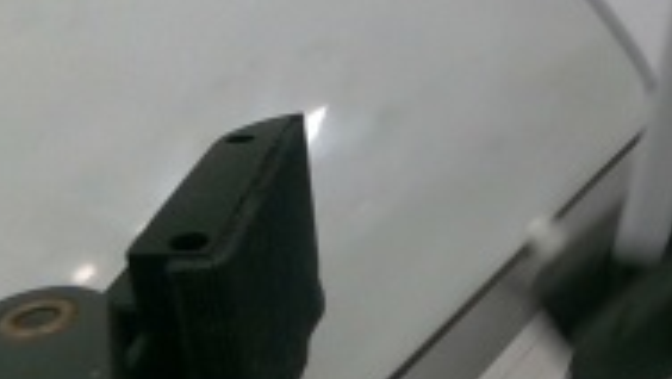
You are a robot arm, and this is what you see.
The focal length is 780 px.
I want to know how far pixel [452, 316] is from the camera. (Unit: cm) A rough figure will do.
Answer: 26 cm.
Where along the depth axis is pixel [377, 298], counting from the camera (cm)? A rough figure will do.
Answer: 25 cm.
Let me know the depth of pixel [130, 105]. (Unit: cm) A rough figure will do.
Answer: 25 cm.
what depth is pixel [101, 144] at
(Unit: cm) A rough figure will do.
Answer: 24 cm.
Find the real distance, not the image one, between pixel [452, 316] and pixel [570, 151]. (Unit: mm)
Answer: 92 mm.
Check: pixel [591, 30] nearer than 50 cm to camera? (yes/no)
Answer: Yes.
